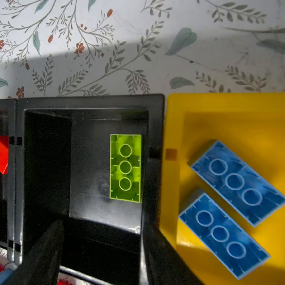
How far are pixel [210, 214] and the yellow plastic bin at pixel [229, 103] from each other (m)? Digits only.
0.096
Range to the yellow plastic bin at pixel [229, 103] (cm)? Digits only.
10.3
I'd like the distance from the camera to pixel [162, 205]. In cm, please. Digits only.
10.7
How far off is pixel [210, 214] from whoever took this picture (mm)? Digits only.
157
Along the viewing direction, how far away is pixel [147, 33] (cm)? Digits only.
18.0
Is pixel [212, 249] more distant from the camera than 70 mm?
yep
